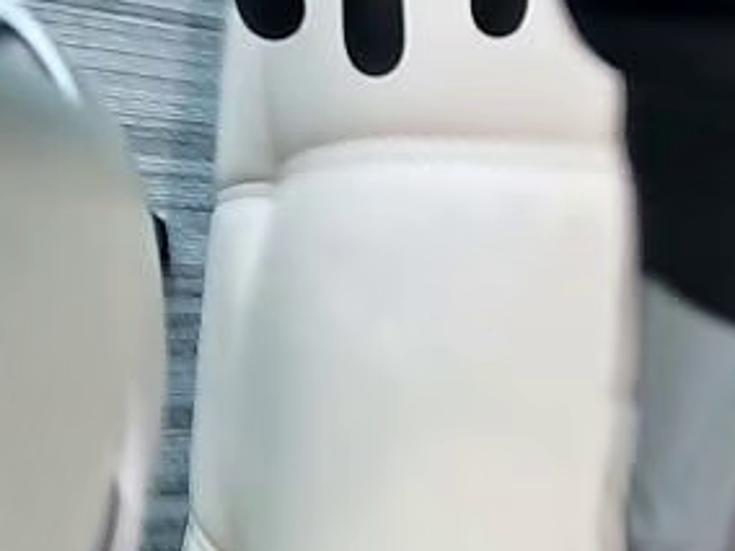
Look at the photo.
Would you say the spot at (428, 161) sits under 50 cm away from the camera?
yes
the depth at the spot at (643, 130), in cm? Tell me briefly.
Measured from the camera, the spot at (643, 130) is 6.3 cm away.
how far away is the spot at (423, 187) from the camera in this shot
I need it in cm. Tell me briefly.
Seen from the camera, the spot at (423, 187) lies at a depth of 32.4 cm.
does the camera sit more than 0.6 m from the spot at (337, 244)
no
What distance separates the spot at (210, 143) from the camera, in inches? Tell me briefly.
The range from the camera to the spot at (210, 143) is 25.6 in.
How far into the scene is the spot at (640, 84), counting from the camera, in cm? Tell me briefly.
Along the camera's viewing axis, the spot at (640, 84) is 6.2 cm out.
